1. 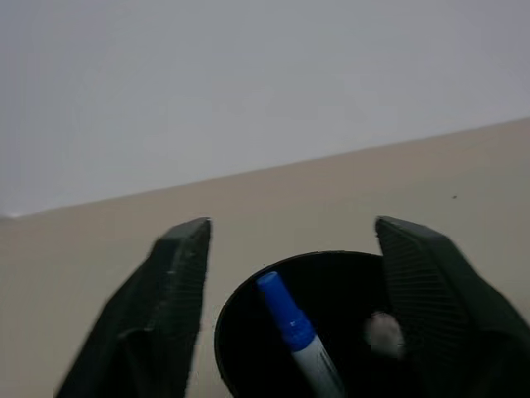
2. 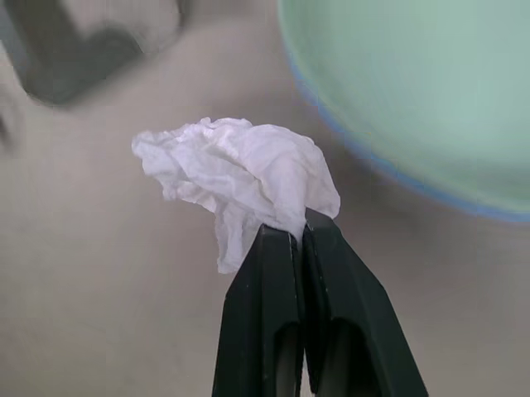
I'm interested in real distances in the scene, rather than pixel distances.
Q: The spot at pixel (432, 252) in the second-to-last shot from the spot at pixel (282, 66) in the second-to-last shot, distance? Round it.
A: ~50 cm
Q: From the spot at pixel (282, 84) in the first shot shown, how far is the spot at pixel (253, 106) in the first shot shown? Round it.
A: About 6 cm.
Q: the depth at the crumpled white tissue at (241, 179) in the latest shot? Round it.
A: About 9 cm.
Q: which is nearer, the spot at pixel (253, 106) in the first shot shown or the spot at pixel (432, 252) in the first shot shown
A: the spot at pixel (432, 252) in the first shot shown
